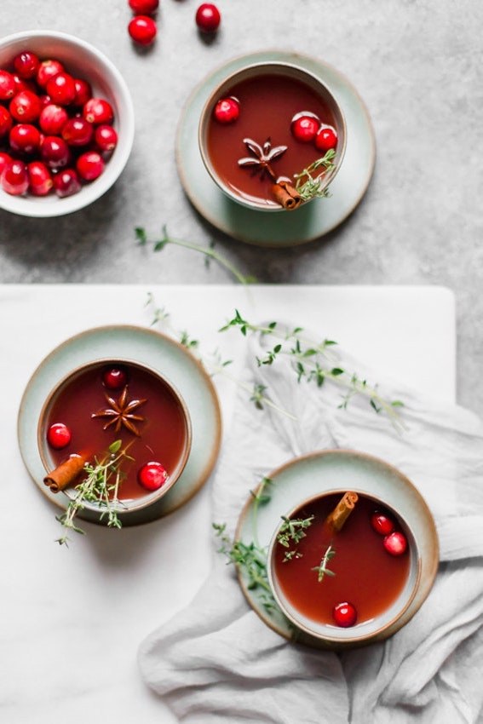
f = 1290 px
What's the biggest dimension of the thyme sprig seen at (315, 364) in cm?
12.7
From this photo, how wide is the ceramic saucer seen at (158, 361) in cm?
12.4
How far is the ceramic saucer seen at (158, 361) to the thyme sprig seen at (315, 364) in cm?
10.0
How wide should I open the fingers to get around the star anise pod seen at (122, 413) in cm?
3.1
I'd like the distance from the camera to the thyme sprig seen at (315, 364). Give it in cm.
81.4
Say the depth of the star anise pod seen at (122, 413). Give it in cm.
76.4
